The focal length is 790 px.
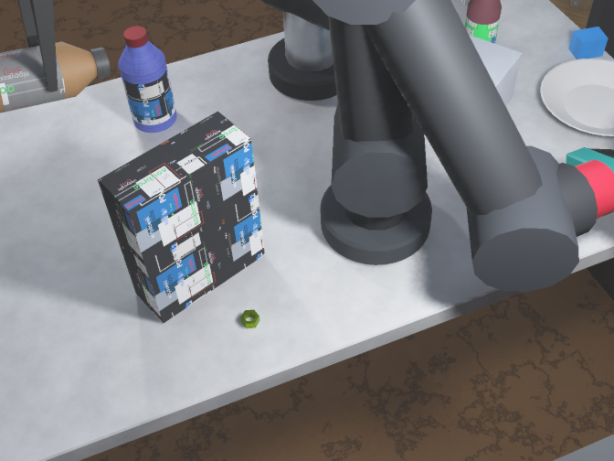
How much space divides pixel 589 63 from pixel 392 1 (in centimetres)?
59.1

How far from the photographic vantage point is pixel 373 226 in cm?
95.6

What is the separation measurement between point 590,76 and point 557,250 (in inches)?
19.11

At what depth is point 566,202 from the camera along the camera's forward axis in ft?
2.675

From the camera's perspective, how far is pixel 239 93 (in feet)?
3.903

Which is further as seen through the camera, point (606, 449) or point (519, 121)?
point (519, 121)

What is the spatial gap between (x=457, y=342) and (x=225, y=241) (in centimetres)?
96.9

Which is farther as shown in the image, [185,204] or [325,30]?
[325,30]

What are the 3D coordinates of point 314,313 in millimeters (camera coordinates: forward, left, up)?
(928, -9, -97)

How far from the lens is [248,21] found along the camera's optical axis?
8.386ft

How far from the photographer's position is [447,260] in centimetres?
97.2

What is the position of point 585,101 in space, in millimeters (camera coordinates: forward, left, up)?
(1146, -402, 187)

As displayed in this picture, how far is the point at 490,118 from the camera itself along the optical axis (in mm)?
756

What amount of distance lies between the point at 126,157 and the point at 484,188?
1.779 ft

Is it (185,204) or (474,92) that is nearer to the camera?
(474,92)

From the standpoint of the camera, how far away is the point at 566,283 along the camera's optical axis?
1.845 metres

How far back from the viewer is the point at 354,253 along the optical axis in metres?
0.959
